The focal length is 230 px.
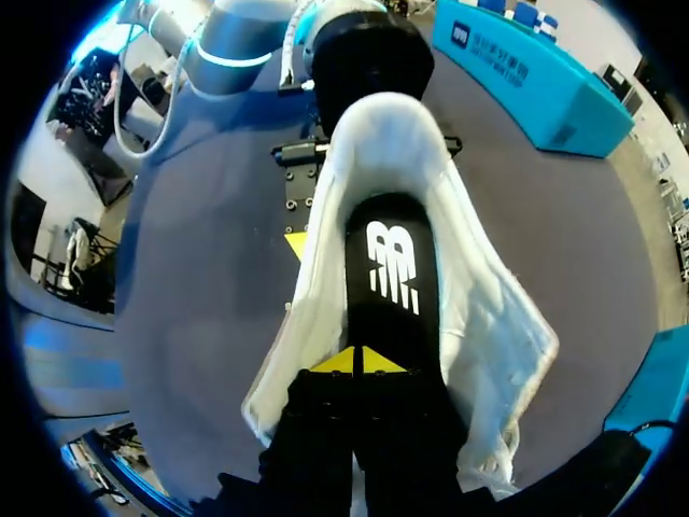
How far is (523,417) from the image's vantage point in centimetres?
13.3

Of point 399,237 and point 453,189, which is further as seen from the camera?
point 399,237

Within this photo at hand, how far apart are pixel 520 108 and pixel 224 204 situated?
40.6 centimetres

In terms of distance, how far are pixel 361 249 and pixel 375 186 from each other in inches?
1.57

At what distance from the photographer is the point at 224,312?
17.2 cm

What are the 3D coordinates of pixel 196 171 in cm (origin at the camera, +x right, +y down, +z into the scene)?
(-21.3, -12.2, 22.1)

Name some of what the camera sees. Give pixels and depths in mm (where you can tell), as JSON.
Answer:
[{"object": "shoe", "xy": [484, 323]}, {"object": "insole", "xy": [393, 269], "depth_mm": 137}]

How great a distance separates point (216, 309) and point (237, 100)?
1.102 feet

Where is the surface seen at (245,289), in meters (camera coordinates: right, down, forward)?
(-0.097, 0.021, 0.177)

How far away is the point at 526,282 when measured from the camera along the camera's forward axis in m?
0.168

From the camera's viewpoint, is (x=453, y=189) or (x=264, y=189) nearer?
(x=453, y=189)

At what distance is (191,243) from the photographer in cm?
19.2

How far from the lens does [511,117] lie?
0.750ft

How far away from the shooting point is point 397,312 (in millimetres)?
133

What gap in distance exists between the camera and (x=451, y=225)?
0.106 metres

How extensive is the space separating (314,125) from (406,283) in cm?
21.3

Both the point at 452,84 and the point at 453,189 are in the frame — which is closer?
the point at 453,189

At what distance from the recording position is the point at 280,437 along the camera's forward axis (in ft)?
0.177
